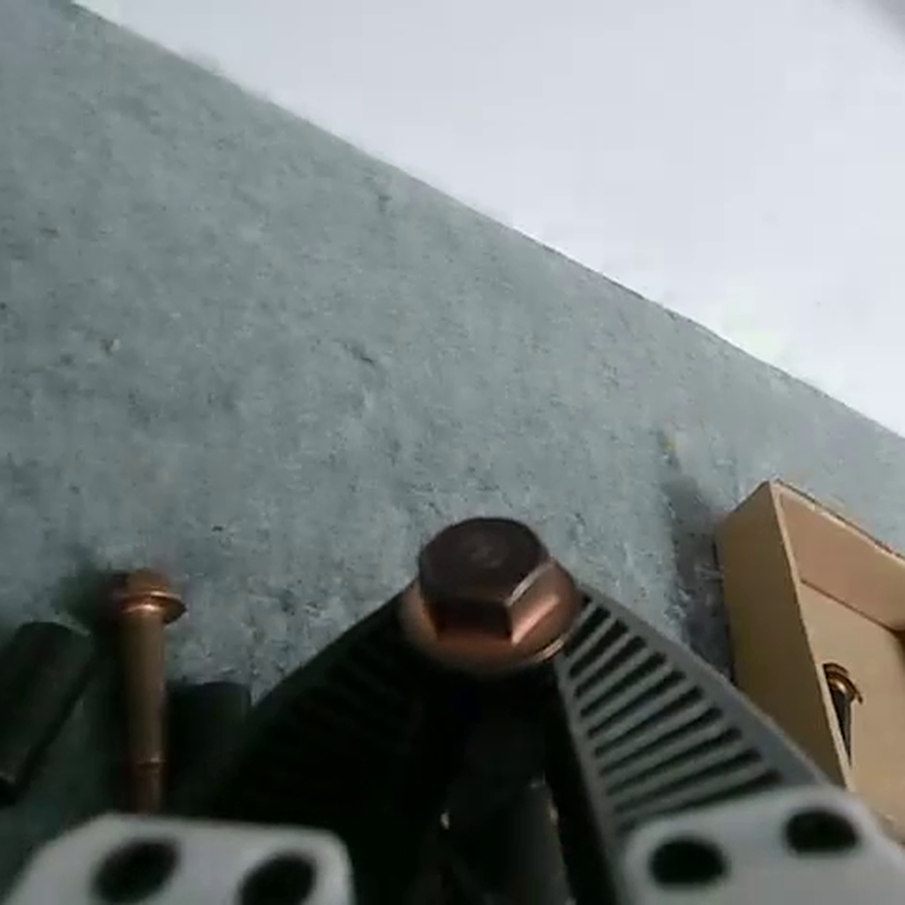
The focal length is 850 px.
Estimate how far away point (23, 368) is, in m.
0.22
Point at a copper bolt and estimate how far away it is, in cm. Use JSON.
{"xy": [148, 602], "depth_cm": 20.1}
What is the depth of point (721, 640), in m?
0.34
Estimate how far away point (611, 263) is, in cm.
50.1
